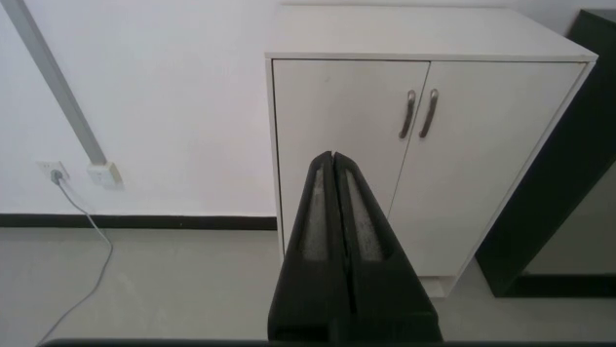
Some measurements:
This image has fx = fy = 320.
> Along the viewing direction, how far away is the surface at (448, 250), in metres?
0.938 metres
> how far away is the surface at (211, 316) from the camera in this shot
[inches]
42.5 inches
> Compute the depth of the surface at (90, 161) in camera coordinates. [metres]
1.080 metres
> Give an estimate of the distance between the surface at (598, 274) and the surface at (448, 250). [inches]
22.7 inches
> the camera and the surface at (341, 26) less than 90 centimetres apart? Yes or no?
yes
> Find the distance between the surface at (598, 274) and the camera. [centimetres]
105.7 centimetres
